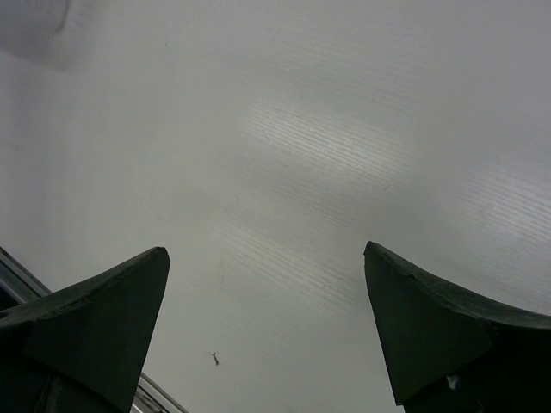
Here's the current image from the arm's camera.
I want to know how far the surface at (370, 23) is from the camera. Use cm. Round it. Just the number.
26
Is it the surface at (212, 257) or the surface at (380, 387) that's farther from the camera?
surface at (212, 257)
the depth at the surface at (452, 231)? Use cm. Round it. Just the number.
24
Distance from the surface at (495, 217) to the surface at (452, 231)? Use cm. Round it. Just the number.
3
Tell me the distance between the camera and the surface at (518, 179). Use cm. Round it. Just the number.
22
